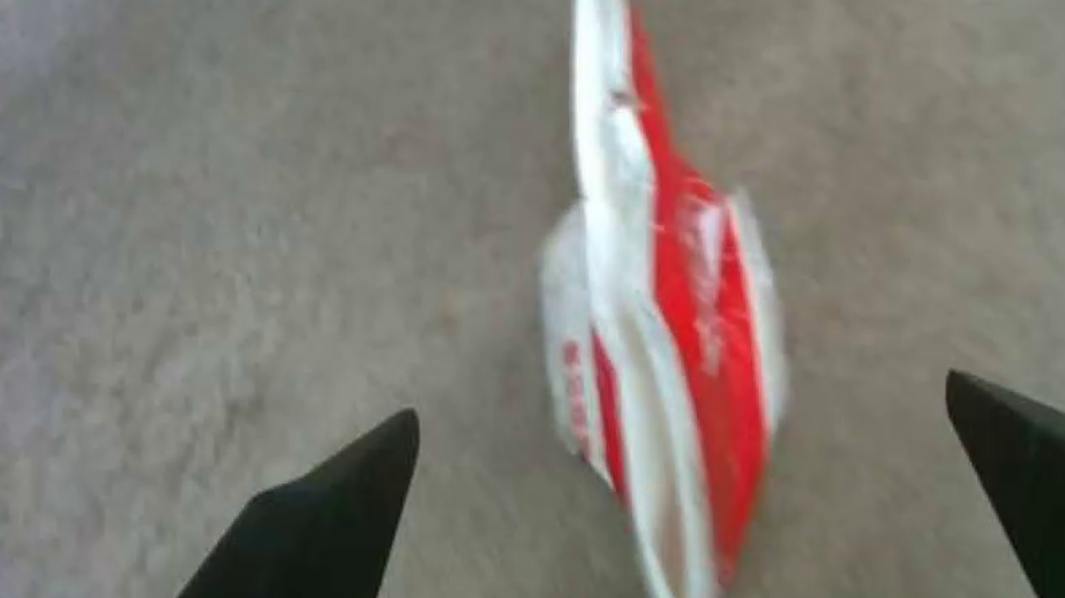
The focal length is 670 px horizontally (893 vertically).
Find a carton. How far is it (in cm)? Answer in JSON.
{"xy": [666, 357], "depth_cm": 16.9}
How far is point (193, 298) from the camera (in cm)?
24.4
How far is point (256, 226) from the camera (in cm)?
25.3
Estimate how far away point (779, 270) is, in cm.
24.9
